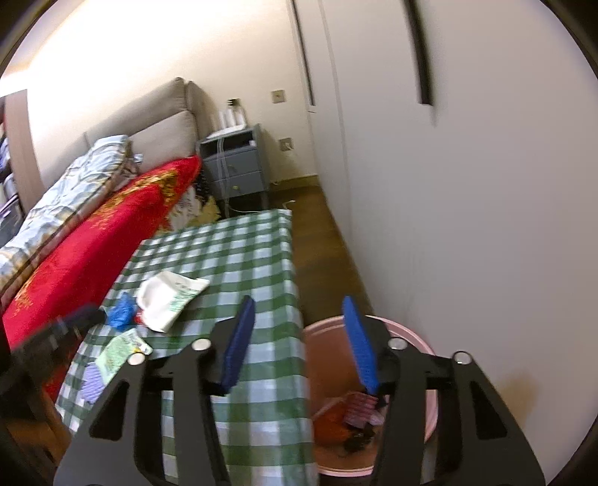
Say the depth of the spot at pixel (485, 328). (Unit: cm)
Estimated at 15.8 centimetres.

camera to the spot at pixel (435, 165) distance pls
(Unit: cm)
The depth is 21.6 centimetres.

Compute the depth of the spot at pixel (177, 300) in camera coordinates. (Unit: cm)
The spot at pixel (177, 300) sits about 33.7 centimetres away.

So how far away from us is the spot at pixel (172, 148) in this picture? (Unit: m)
1.076 metres from the camera.

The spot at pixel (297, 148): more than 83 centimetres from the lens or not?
yes

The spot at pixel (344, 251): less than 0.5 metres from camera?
no

